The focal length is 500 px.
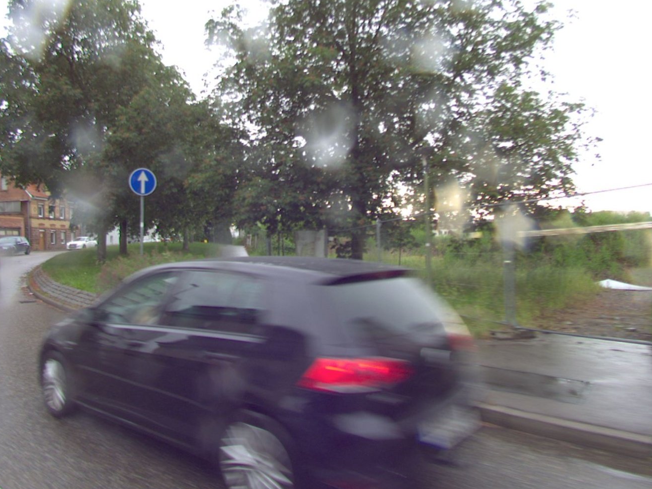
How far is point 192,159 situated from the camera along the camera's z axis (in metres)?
19.3

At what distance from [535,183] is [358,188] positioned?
15.1 ft

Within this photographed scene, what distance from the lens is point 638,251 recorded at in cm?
2281

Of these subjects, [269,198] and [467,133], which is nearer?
[269,198]

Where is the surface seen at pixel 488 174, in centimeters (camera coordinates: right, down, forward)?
(419, -179, 1351)

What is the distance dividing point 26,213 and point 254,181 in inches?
1819

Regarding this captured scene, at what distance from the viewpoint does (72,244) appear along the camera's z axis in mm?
49744

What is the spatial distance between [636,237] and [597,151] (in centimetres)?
1026

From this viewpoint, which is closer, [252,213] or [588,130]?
[252,213]

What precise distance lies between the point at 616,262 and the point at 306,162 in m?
14.9

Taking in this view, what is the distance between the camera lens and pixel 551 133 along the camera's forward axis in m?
14.3

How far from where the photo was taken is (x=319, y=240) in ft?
47.4

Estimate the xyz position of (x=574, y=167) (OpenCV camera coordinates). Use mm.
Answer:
(6805, -2073, 14550)

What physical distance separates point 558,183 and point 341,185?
239 inches

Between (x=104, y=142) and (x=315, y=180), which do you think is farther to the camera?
(x=104, y=142)

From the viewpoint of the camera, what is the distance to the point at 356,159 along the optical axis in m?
14.8

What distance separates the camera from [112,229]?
18418mm

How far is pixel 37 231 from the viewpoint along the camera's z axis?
168 ft

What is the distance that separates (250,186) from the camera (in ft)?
49.5

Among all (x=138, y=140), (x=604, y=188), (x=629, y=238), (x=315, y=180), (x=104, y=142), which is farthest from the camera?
(x=629, y=238)

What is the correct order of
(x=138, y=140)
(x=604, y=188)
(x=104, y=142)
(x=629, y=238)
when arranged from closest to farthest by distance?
(x=604, y=188) → (x=138, y=140) → (x=104, y=142) → (x=629, y=238)

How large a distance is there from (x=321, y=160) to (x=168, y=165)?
6.98 m

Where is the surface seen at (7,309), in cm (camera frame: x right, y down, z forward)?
(-809, 162, 1189)
